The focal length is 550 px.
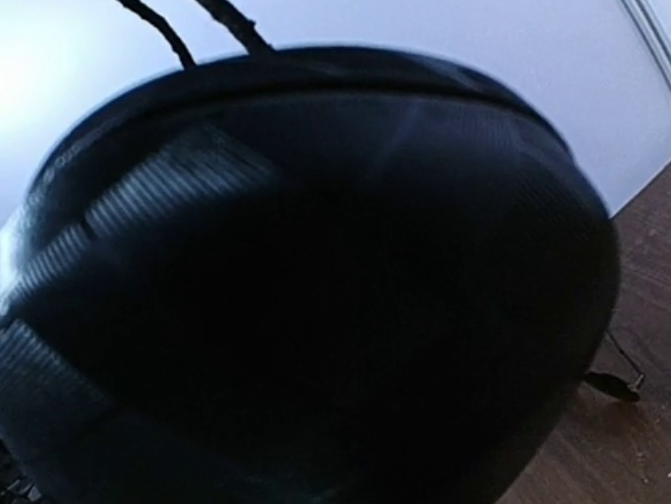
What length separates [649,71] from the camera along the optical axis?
70.9 cm

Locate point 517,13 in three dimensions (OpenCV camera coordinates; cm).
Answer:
(25.1, -31.8, 66.5)

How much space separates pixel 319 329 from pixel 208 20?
2.124ft

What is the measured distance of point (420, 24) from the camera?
25.74 inches

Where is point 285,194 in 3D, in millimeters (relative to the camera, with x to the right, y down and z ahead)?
(-4, -5, 45)

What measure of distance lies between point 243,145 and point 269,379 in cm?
2.2

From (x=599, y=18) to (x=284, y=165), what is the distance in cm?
81.3

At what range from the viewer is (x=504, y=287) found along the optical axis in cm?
5.2

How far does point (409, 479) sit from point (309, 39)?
65.2 cm

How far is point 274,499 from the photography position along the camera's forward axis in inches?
2.20

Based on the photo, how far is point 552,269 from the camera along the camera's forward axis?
0.053 m

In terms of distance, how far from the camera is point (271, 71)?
47mm

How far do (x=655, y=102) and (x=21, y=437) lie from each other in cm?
89.0

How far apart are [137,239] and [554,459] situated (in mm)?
503

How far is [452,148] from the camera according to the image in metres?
0.048

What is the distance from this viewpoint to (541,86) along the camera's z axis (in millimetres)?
694

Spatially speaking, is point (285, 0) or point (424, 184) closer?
point (424, 184)

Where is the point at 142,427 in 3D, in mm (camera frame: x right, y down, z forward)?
(-19, 17, 49)

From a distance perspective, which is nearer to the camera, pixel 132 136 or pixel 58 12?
pixel 132 136

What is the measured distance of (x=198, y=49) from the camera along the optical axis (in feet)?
2.027
